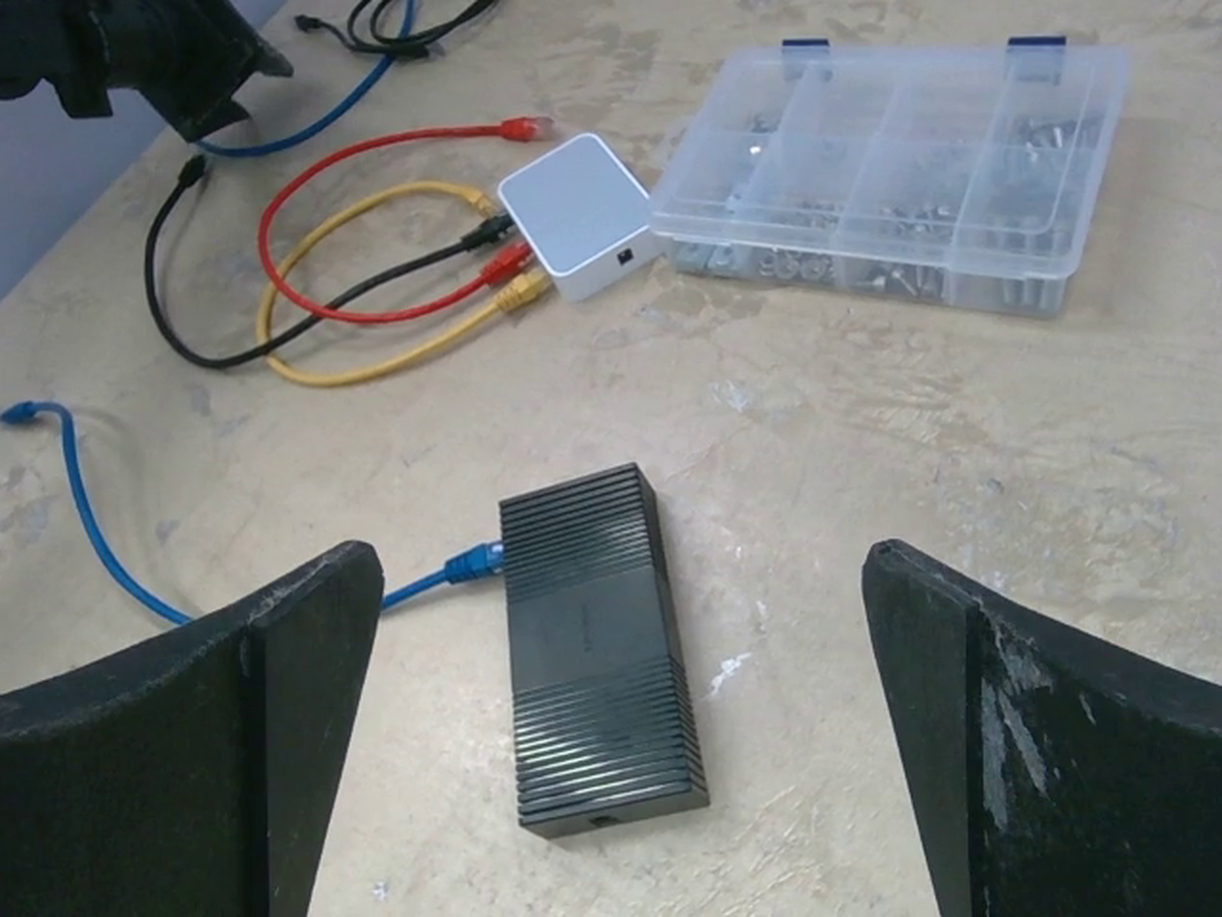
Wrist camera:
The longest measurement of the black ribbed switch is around 0.14m.
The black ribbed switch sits 0.30m from the camera.
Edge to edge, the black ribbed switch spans 0.07m.
